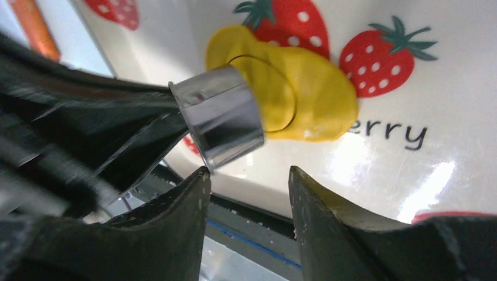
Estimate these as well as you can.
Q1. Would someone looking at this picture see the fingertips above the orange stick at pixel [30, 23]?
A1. no

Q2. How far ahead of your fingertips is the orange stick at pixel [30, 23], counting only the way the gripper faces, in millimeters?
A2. approximately 162 millimeters

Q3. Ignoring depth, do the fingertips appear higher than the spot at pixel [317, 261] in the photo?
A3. yes

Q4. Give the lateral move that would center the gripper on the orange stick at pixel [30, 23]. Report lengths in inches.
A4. 8.4 inches to the left

